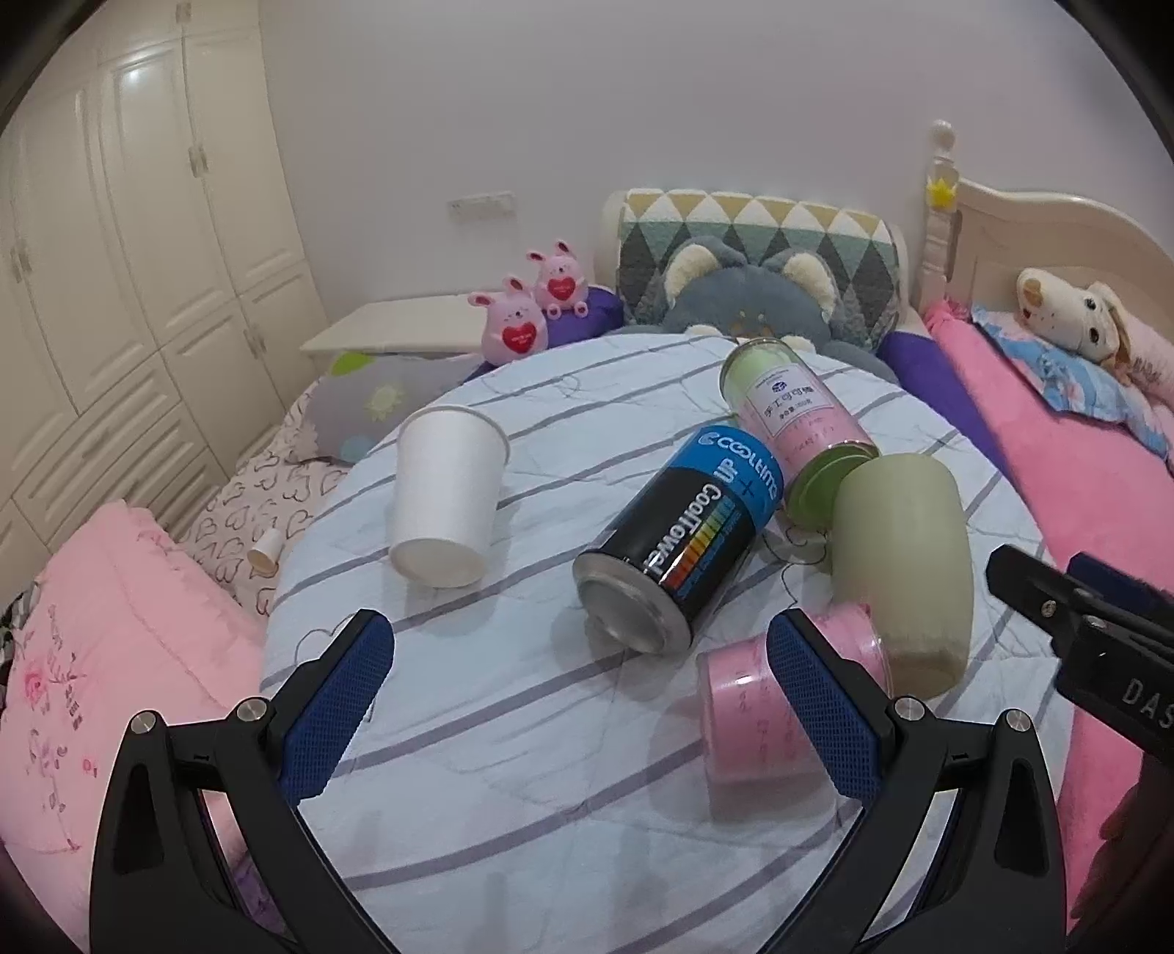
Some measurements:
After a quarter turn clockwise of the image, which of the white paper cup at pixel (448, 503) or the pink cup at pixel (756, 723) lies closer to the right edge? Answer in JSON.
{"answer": "the white paper cup"}
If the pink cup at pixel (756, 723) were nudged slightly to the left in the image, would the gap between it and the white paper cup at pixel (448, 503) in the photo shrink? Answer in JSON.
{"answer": "yes"}
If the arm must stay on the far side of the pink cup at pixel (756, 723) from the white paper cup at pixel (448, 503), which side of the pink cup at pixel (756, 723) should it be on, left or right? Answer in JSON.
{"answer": "right"}
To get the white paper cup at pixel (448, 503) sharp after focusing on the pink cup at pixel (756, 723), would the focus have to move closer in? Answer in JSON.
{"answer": "no"}
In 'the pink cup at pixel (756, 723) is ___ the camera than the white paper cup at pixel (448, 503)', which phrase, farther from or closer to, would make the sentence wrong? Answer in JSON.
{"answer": "farther from"}
